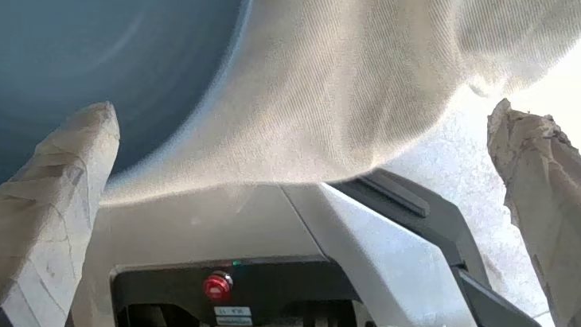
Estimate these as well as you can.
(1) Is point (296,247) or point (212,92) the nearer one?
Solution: Point (212,92)
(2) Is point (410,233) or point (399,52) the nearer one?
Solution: Point (399,52)
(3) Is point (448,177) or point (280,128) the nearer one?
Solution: Point (280,128)
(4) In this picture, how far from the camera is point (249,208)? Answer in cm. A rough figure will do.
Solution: ~49 cm
